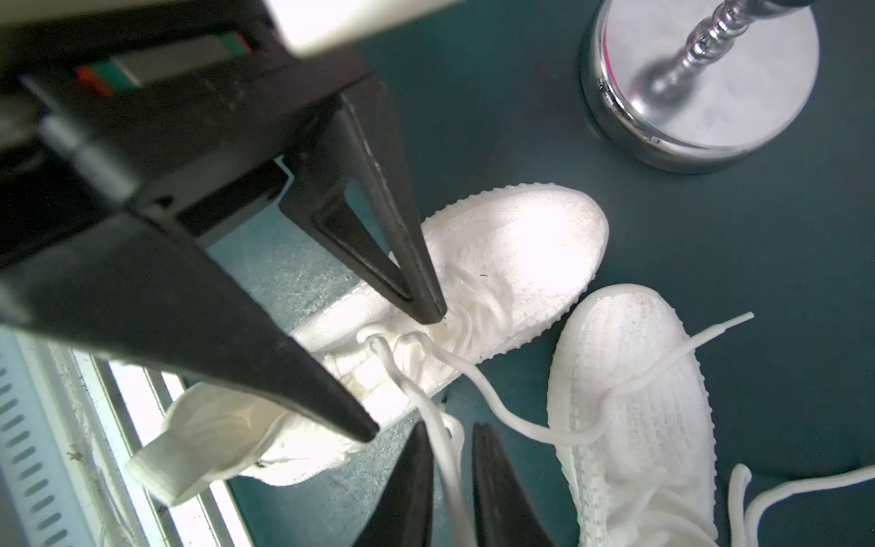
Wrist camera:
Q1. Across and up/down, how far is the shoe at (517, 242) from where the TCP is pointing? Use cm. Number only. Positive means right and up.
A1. [4.2, 2.1]

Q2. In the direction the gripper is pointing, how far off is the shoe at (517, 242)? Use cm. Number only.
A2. 10.4

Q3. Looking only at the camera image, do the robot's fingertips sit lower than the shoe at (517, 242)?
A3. yes

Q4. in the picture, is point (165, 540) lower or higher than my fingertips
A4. lower

